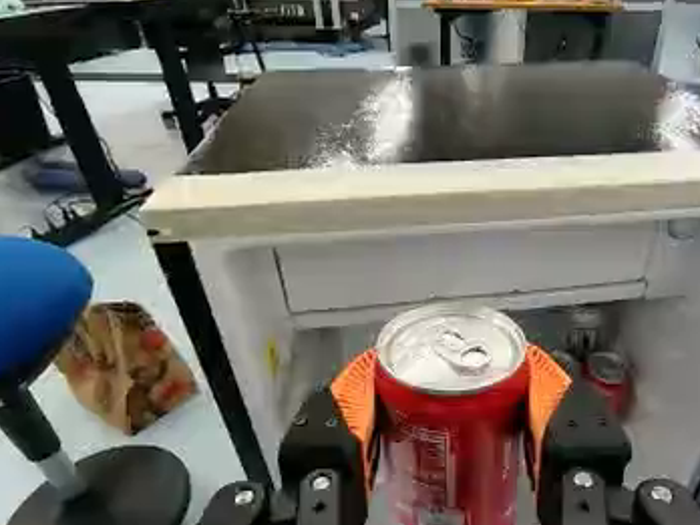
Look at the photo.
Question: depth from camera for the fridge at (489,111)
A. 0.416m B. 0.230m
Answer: A

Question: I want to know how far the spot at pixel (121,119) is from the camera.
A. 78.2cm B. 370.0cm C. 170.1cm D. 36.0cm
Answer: B

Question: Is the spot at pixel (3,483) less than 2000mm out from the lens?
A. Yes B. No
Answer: A

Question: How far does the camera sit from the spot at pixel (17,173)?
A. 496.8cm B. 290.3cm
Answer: B

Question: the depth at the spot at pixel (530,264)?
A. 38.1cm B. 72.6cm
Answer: A

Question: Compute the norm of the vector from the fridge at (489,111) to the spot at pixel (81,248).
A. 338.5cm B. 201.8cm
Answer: B

